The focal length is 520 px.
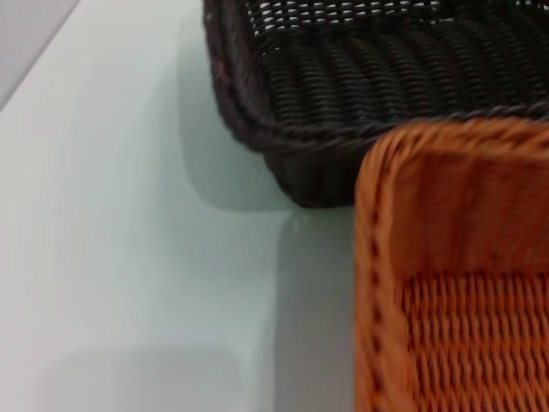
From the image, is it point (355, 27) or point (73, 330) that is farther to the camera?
point (355, 27)

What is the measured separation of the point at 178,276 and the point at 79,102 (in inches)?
7.59

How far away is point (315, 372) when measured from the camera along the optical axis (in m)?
0.34

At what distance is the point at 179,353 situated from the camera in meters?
0.35

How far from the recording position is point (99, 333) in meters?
0.36

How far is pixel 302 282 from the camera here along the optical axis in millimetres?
375

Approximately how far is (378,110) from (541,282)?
17.5 centimetres

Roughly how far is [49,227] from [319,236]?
20.3cm

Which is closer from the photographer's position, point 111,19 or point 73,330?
point 73,330

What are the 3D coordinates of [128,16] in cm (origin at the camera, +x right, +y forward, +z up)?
(-14.0, 52.5, 19.1)

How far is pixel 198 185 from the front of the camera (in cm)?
41.8

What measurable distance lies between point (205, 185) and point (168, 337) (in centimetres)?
12.4

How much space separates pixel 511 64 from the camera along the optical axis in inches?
18.15

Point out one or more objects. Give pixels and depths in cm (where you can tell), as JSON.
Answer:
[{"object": "orange basket", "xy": [463, 223]}, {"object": "brown basket", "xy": [369, 77], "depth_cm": 44.8}]

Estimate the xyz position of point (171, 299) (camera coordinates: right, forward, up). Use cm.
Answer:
(-6.9, 36.8, -6.5)

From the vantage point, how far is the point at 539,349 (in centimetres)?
33.9

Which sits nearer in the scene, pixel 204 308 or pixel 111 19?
pixel 204 308

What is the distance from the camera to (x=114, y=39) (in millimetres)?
508
